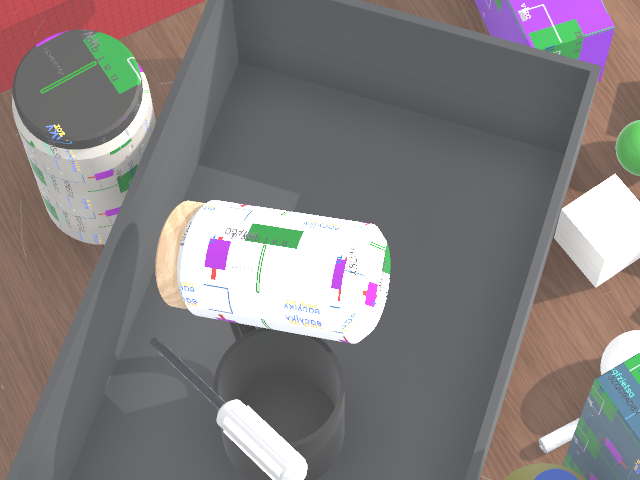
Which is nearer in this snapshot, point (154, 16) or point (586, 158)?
point (586, 158)

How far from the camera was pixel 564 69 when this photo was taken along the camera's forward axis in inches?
44.18

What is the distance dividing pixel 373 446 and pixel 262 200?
0.20 m

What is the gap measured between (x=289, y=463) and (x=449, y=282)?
23.2 centimetres

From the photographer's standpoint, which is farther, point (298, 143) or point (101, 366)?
point (298, 143)

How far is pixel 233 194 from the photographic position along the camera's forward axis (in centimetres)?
121.0

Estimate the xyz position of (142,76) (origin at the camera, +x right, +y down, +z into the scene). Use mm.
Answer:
(-113, -104, 1099)

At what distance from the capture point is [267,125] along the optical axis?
4.046 feet

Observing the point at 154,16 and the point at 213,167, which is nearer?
the point at 213,167

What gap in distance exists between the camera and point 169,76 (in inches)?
49.40

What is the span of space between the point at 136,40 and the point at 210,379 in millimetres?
274

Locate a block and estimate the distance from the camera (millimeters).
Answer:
(601,230), 1147 millimeters

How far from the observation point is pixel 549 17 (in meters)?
1.18

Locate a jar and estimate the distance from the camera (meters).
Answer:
(274, 269), 1.023 meters

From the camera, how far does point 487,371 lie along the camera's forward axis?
1.15 m

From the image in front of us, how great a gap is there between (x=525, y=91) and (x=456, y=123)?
0.08 metres

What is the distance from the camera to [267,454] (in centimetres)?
100.8

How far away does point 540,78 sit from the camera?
3.745ft

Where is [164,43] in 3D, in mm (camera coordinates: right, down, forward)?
(-114, -145, 1267)
